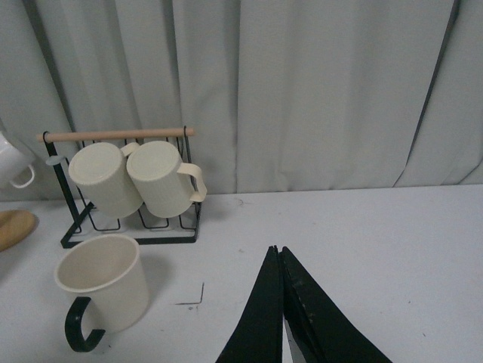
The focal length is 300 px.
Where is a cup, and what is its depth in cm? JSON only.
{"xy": [99, 274], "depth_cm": 39.9}
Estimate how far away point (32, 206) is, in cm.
60.6
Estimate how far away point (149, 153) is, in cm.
41.9
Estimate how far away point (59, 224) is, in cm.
55.3
